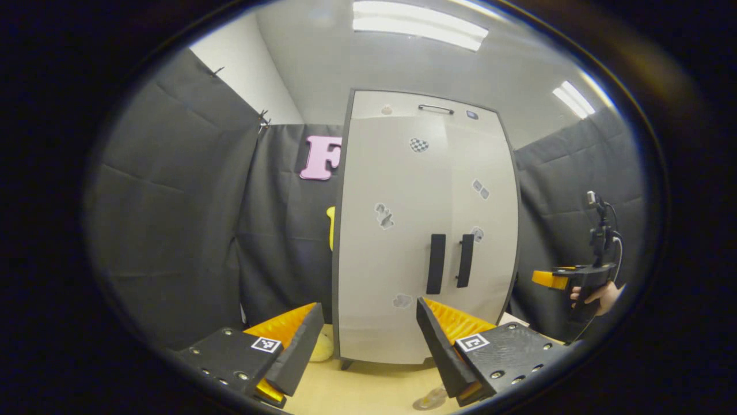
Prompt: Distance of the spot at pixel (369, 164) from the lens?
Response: approximately 462 millimetres

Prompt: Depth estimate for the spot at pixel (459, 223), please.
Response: approximately 449 millimetres

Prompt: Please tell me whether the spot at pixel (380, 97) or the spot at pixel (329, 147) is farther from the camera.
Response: the spot at pixel (329, 147)

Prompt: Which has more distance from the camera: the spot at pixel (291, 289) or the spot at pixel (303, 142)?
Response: the spot at pixel (303, 142)

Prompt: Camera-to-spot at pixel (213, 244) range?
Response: approximately 632 millimetres

